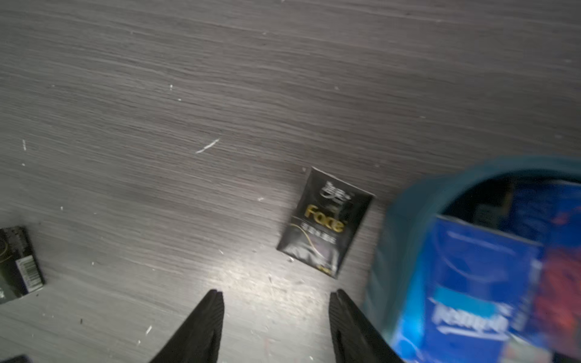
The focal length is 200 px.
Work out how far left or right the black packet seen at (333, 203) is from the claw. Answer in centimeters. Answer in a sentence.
The side offset from the fingertips to the black packet seen at (333, 203) works out to 3.5 cm to the right.
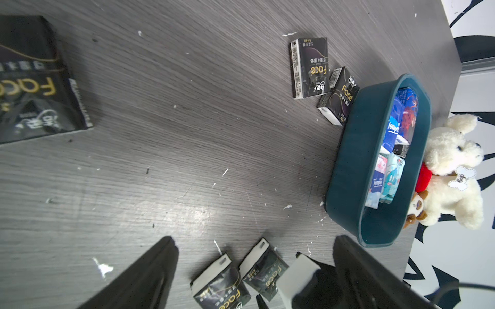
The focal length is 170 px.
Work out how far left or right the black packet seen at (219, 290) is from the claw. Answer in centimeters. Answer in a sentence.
The side offset from the fingertips to the black packet seen at (219, 290) works out to 3.3 cm to the left.
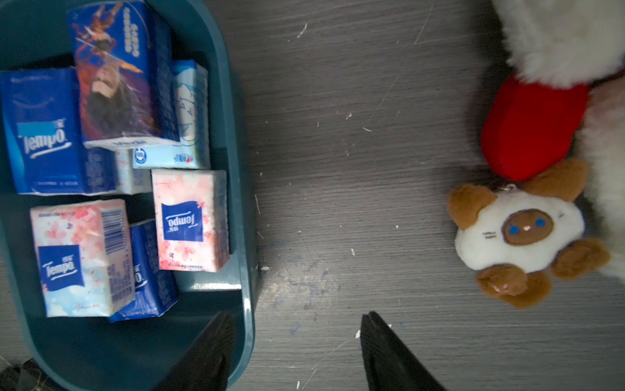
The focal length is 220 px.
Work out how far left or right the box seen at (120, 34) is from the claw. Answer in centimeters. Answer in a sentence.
The side offset from the fingertips to the box seen at (120, 34) works out to 10.7 cm to the left.
